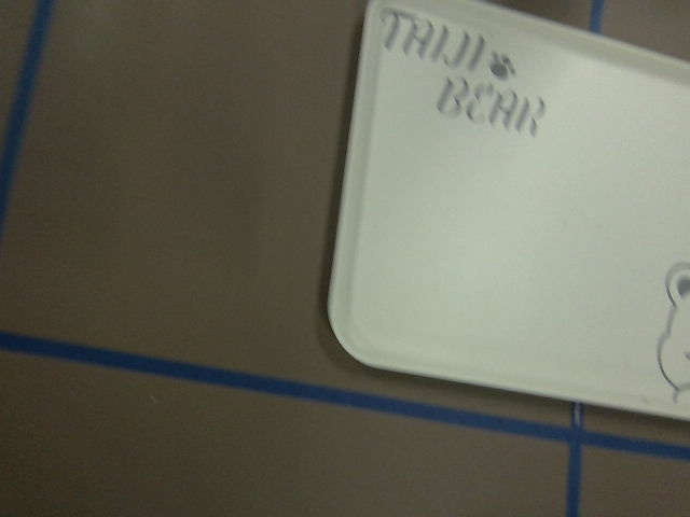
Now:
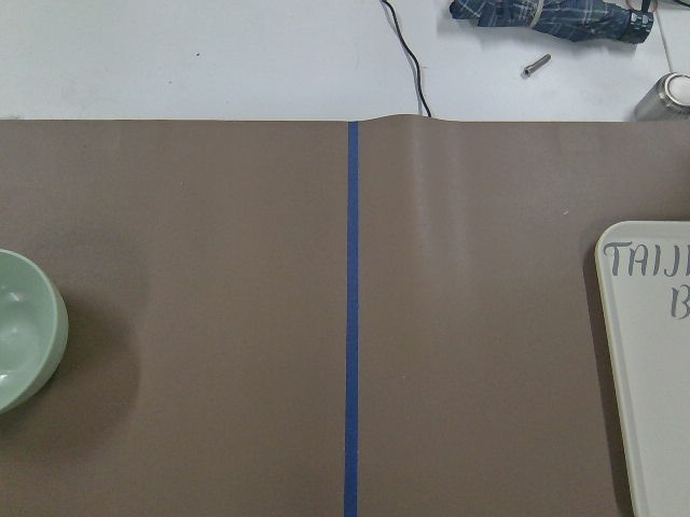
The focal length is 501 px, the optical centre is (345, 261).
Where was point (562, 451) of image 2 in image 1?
[264, 226]
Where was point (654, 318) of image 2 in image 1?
[416, 105]
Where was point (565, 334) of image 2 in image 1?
[308, 101]
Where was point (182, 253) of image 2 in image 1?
out of view
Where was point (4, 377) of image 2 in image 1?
out of view
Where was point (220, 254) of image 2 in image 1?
out of view
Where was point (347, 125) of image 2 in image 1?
out of view
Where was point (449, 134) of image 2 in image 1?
out of view
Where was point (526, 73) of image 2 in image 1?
out of view
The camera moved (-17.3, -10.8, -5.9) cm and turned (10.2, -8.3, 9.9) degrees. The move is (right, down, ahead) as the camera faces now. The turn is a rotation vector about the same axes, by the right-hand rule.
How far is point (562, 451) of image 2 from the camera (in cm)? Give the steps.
Same point in image 1: (264, 226)
Lens distortion: small
With the camera's turn undone = (264, 226) rotated by (-10.2, 8.3, -9.9) degrees = (340, 323)
Parallax in x = 340 − 562 = -222 px
Pixels from centre = 340 − 345 = -5 px
Depth = (focal length × move right − pixels from centre × move ahead) ÷ parallax = (501 × (-17.3) − (-5) × (-5.9)) ÷ (-222) = (-8667.3 − 29.5) ÷ (-222) = -8696.8 ÷ (-222) = 39.2 cm
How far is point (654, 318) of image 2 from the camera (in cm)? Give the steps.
Same point in image 1: (416, 105)
Lens distortion: small
With the camera's turn undone = (416, 105) rotated by (-10.2, 8.3, -9.9) degrees = (467, 180)
Parallax in x = 467 − 654 = -187 px
Pixels from centre = 467 − 345 = 122 px
Depth = (focal length × move right − pixels from centre × move ahead) ÷ parallax = (501 × (-17.3) − 122 × (-5.9)) ÷ (-187) = (-8667.3 − (-719.8)) ÷ (-187) = -7947.5 ÷ (-187) = 42.5 cm
